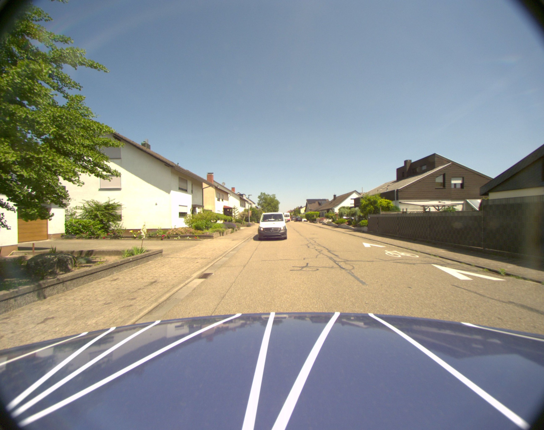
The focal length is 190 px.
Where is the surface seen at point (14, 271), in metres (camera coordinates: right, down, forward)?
(-7.79, 1.63, 5.76)

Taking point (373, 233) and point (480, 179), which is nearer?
point (373, 233)

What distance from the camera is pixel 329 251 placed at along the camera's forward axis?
8.16 metres

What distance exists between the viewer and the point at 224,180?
49049mm

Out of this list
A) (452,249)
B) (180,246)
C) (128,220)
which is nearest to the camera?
(452,249)

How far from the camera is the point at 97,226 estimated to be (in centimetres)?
1435

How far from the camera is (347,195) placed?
138ft

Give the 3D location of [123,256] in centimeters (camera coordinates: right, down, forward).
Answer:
(-520, 138, 665)

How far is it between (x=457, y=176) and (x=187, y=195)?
2907cm

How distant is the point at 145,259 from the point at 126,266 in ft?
2.65

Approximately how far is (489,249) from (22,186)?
13.7m

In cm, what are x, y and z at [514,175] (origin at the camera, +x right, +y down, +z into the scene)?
(1469, -254, 1160)

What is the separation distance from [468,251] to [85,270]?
1358 centimetres

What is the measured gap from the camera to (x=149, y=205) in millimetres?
16989

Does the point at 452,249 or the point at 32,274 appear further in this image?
the point at 452,249

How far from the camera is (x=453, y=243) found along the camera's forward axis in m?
8.53

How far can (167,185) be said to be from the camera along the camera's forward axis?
16.9 meters

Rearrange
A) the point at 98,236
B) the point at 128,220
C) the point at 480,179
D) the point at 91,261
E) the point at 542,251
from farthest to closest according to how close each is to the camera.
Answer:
the point at 480,179, the point at 128,220, the point at 98,236, the point at 91,261, the point at 542,251

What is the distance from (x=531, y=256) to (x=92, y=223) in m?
22.6

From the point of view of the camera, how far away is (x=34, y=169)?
3.38 meters

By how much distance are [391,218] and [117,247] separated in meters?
17.0

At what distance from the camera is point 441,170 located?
1948 centimetres
